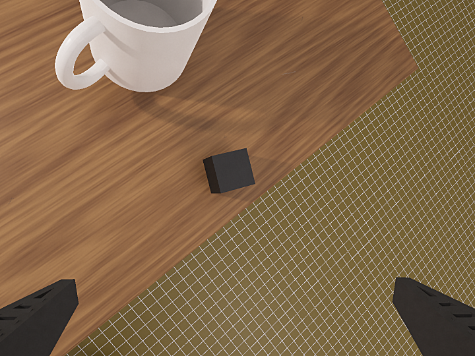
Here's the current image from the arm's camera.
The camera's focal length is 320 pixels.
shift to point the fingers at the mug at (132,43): Left by 2.4 inches; up by 3.6 inches
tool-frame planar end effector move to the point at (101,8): Left by 2.8 inches; up by 4.1 inches
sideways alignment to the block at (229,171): Left by 0.2 inches
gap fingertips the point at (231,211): 7.9 inches
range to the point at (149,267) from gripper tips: 7.6 inches
